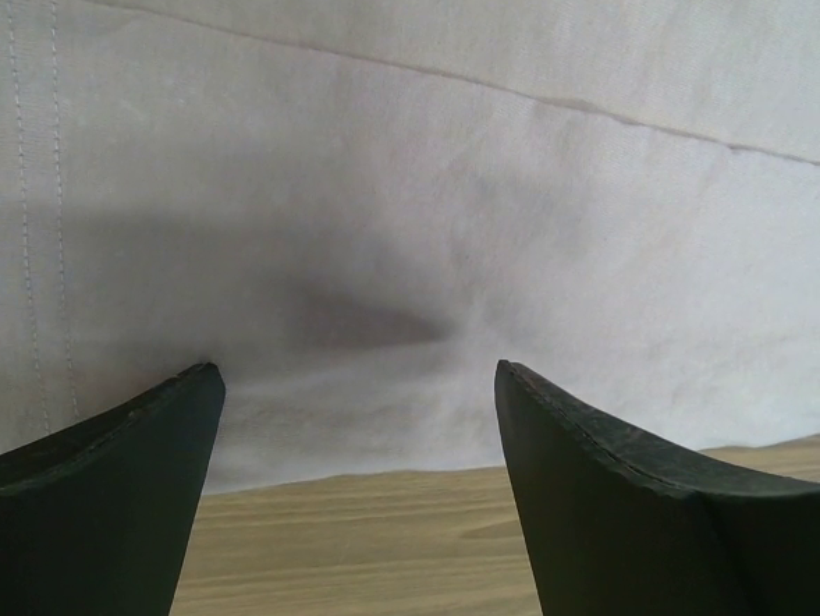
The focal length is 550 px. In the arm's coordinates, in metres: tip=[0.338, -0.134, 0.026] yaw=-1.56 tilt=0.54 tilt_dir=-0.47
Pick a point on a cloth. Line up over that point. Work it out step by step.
Cloth: pixel (354, 190)
Where the gripper would land: (347, 351)
Offset right in the picture ≈ 0.003 m
Offset up in the picture ≈ 0.047 m
Picture right, in the arm's axes = (cos(yaw), sin(yaw)) = (cos(-1.56), sin(-1.56)) = (0.011, -1.000)
Picture up, in the arm's axes = (-sin(yaw), cos(yaw)) = (1.000, 0.011)
Move = offset right × picture right + offset up × picture up = 0.003 × (0.011, -1.000) + 0.047 × (1.000, 0.011) = (0.047, -0.002) m
Goal = tip + move = (0.338, -0.134) + (0.047, -0.002) = (0.385, -0.136) m
Distance to move = √(0.047² + (-0.002)²) = 0.047 m
Already lined up (within 0.02 m)? 0.047 ≥ 0.02, so no
